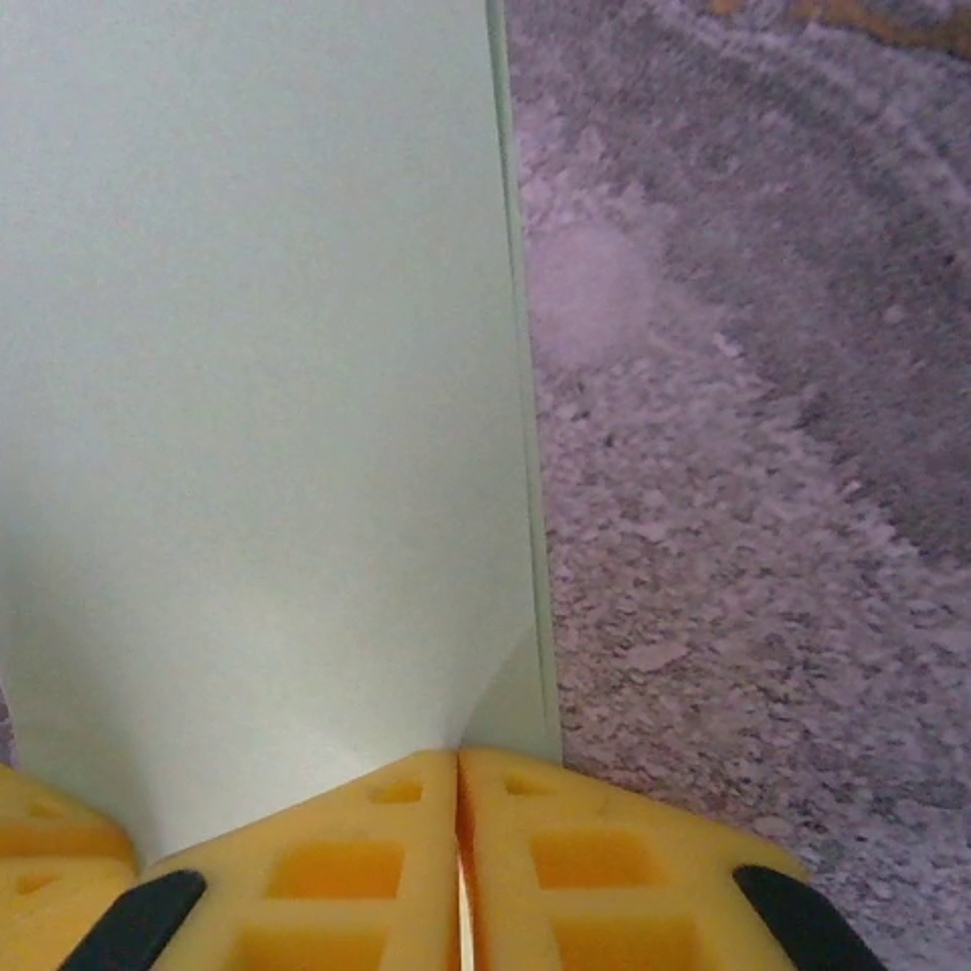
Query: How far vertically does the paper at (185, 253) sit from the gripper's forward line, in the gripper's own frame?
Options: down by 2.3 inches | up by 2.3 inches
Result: up by 2.3 inches
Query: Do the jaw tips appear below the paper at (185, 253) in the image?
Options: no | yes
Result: yes
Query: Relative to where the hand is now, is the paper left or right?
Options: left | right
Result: left
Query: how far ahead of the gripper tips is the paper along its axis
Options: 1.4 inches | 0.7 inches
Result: 0.7 inches
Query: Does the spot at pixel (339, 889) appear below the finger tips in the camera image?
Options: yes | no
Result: yes
